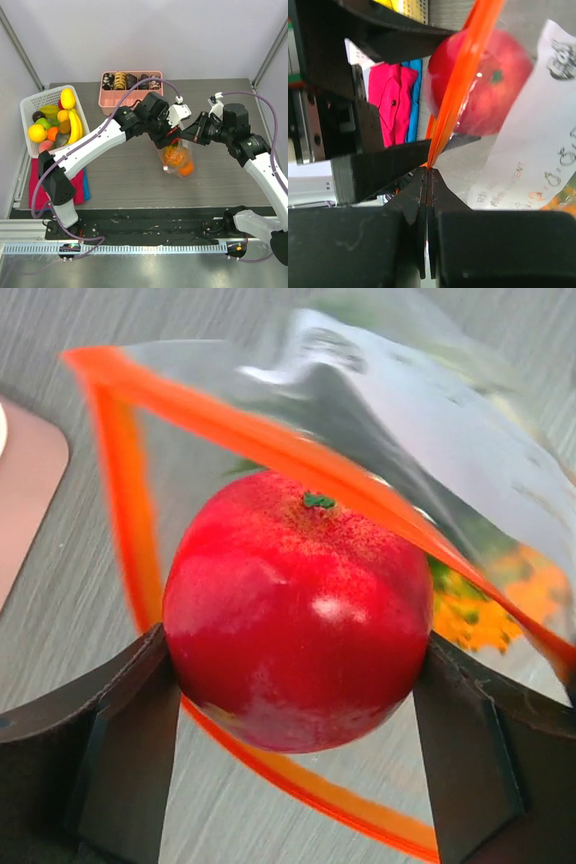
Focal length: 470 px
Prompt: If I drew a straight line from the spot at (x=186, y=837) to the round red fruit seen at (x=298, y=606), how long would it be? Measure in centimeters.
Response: That's roughly 36.4 centimeters.

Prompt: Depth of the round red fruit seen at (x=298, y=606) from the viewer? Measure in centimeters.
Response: It's 10.4 centimeters away.

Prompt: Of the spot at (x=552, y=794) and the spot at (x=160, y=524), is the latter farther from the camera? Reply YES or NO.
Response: YES

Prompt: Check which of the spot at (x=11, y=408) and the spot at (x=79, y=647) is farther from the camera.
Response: I think the spot at (x=79, y=647).

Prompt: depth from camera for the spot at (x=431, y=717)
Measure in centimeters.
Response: The spot at (x=431, y=717) sits about 11.8 centimeters away.

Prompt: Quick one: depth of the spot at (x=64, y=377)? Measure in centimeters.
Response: 37.8 centimeters from the camera.

